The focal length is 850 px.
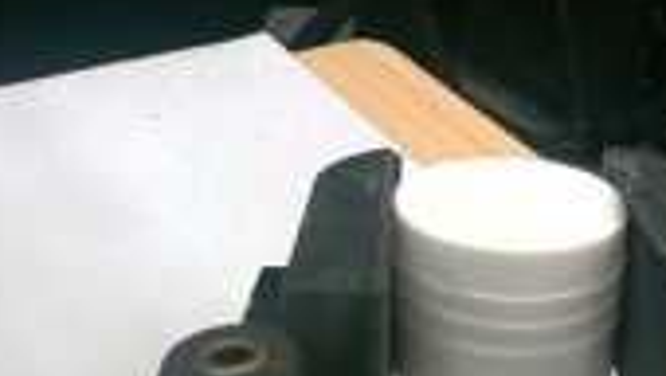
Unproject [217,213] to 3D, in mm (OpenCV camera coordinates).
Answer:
(-53, 12, 412)

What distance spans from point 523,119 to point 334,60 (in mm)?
1083

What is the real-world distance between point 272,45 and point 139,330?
250 mm

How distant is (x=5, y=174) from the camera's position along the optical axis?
414mm

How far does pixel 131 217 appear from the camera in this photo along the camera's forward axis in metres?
0.402

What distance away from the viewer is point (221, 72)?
1.681 feet

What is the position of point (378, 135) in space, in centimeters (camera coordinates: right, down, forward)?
(2.7, -3.0, 48.4)

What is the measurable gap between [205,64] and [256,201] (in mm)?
131

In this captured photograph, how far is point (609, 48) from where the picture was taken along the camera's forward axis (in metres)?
1.442

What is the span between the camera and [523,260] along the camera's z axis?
2.85 inches

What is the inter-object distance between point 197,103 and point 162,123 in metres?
0.028

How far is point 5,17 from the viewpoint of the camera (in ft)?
1.682

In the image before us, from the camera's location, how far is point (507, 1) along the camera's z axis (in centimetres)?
149.3

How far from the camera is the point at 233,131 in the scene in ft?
1.536

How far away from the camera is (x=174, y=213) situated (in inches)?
16.05

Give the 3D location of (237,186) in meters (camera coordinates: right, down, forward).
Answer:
(-0.046, -0.001, 0.430)
